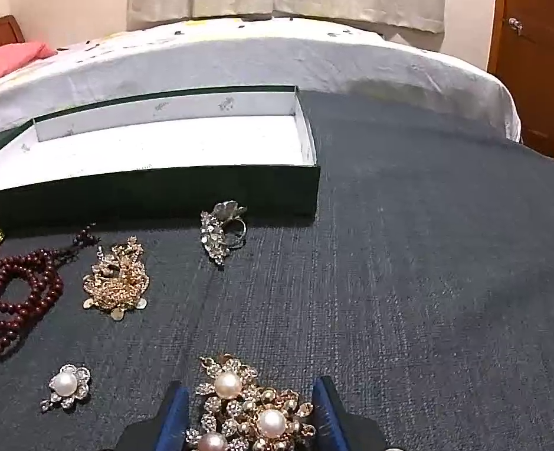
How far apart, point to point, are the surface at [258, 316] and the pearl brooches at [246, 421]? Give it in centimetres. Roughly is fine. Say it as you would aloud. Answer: Five centimetres
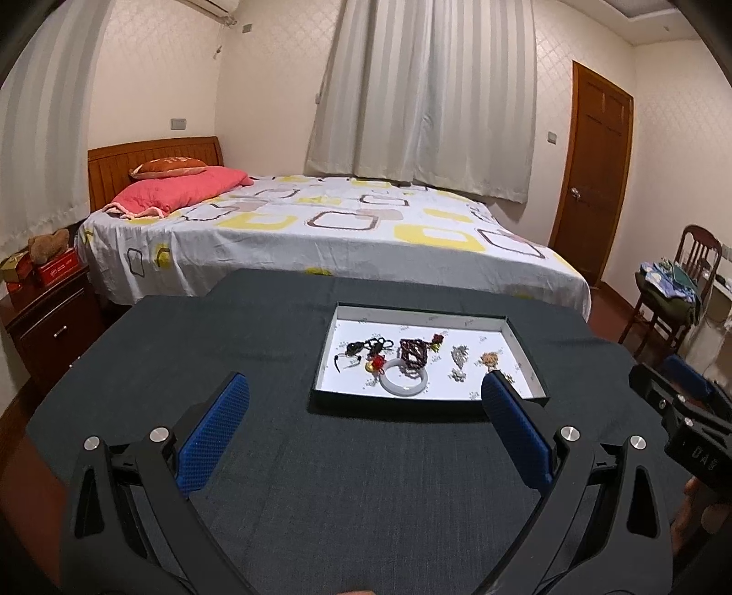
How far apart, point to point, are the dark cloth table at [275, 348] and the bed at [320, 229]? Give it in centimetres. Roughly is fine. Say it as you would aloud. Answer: Forty-five centimetres
